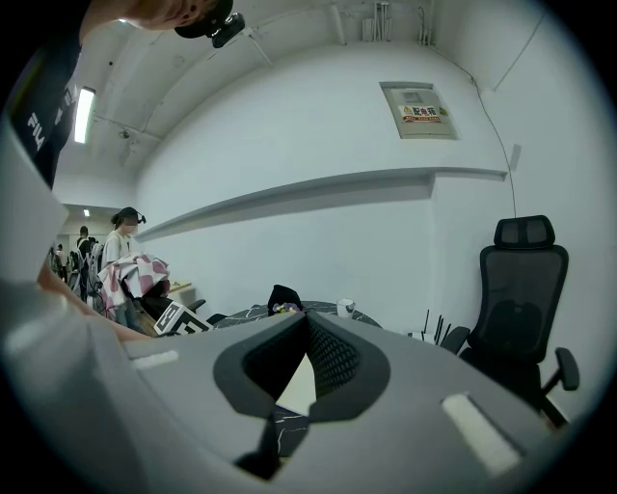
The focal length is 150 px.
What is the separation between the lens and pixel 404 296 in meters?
0.839

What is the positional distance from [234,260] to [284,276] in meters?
0.499

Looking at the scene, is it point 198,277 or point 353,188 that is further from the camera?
point 198,277

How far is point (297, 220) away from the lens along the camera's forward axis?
101.8 cm

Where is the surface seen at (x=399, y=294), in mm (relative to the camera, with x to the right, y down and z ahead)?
(596, 340, 849)

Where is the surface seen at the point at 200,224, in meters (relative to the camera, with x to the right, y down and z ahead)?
(-1.151, -0.201, 1.315)

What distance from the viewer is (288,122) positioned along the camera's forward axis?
84.7 centimetres

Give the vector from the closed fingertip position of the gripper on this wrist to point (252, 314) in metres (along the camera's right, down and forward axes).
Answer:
(-0.312, 0.339, 0.626)

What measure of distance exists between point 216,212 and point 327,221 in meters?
1.051

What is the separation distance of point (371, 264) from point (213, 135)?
1.790 metres

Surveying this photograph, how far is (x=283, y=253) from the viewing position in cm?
105.8

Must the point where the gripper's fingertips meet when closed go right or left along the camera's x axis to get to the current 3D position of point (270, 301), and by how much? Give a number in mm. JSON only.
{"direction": "left", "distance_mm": 202}

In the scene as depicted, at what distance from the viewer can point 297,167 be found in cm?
84.2

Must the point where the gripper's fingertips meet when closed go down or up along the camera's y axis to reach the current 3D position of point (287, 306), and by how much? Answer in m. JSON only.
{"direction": "down", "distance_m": 0.188}

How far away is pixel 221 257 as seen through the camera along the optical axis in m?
1.238

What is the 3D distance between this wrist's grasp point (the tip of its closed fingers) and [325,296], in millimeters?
945

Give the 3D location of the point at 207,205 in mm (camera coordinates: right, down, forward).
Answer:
(-877, -322, 1086)

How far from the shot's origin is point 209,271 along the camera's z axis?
4.266 feet

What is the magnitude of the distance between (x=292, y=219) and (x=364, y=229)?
19.66 inches

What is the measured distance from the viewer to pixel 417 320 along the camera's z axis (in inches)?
31.91

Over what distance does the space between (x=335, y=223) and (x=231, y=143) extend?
42.67 inches

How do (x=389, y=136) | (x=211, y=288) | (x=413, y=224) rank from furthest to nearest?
(x=211, y=288) > (x=413, y=224) > (x=389, y=136)

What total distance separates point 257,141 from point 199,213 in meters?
0.931

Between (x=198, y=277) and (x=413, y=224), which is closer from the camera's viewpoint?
(x=413, y=224)

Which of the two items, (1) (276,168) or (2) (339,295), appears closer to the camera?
(1) (276,168)

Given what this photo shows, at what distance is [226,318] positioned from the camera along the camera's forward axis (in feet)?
2.162

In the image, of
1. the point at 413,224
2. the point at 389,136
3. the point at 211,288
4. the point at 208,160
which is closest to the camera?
the point at 389,136
